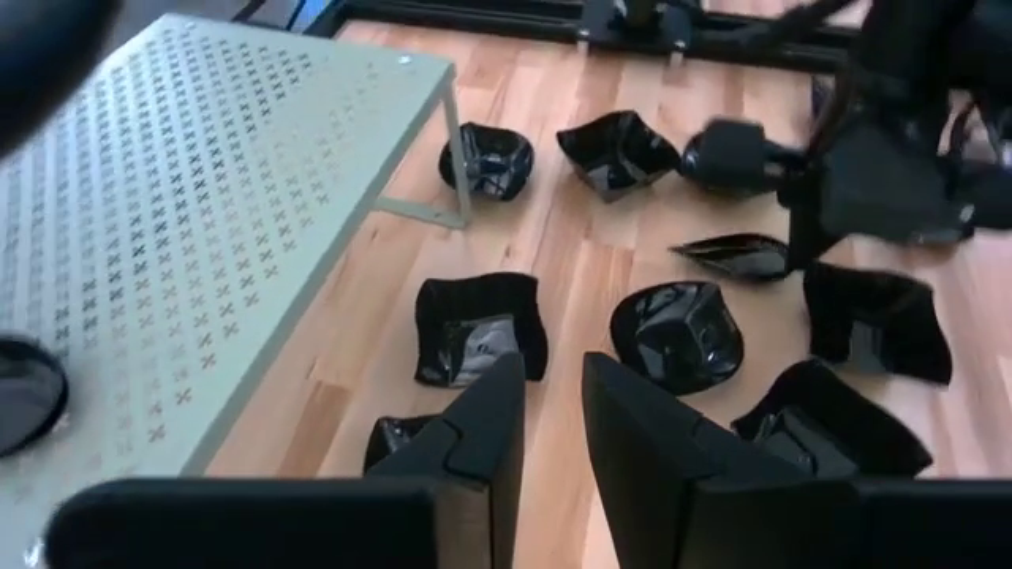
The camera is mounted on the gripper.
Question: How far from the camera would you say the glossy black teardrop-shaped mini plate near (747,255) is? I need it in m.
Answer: The camera is 0.410 m from the glossy black teardrop-shaped mini plate near (747,255).

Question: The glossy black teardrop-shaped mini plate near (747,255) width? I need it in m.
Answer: The glossy black teardrop-shaped mini plate near (747,255): about 0.036 m.

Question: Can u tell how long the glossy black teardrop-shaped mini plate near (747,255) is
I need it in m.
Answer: Looks like 0.074 m.

